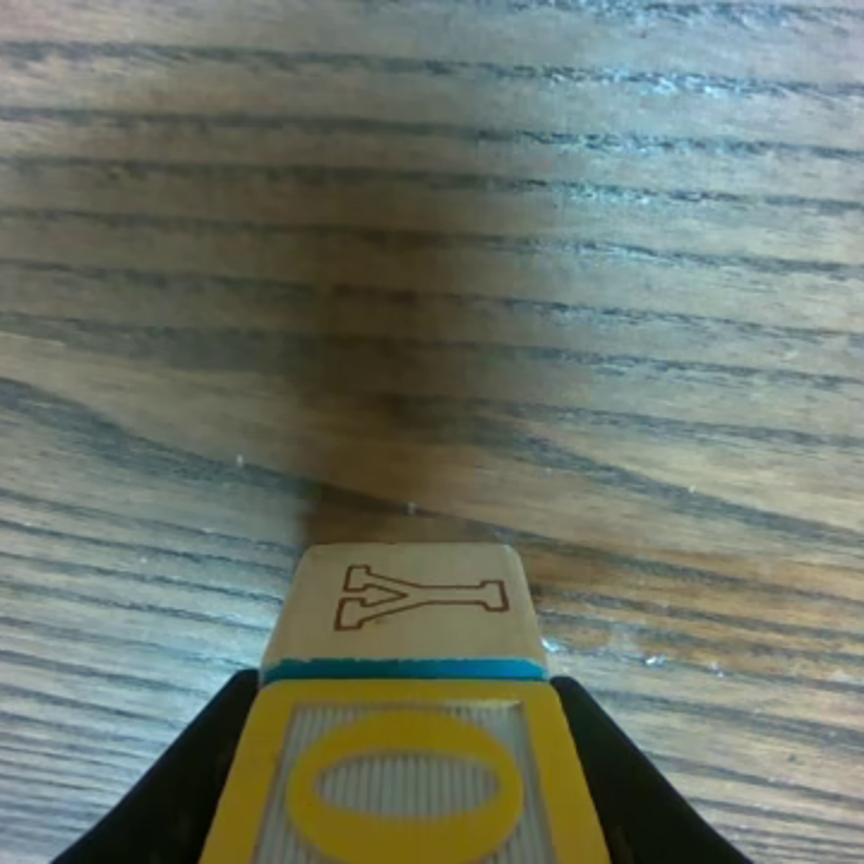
<question>Looking at the image, how far left or right of the fingertips is the pale wooden cube? (in centimetres) Return JSON. Count right as positive.</question>
<answer>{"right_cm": -0.3}</answer>
<question>Going by the picture from the wrist, should the gripper shift up or shift down to point at the pale wooden cube? Return JSON.</question>
<answer>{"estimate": "up"}</answer>
